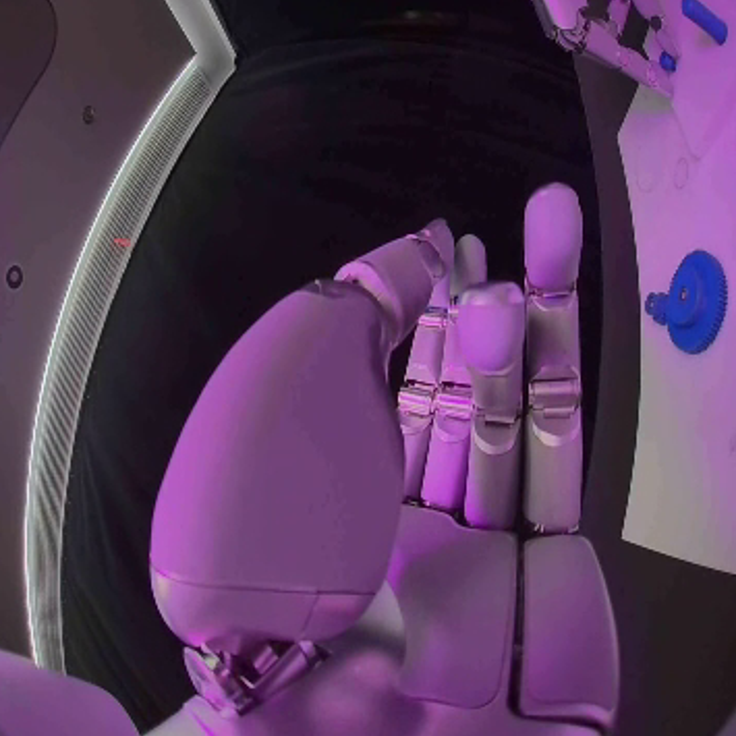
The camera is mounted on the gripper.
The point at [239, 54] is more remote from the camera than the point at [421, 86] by thirty-four centimetres.
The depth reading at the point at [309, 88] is eighty-eight centimetres.
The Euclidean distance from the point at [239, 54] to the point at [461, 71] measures one hundred twenty-six centimetres.
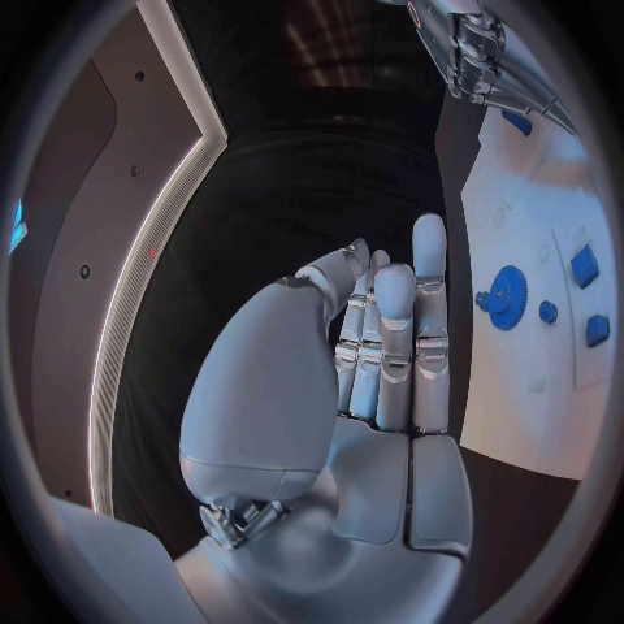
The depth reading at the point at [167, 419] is sixty-eight centimetres.
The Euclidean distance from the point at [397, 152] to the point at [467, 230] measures eighty-two centimetres.
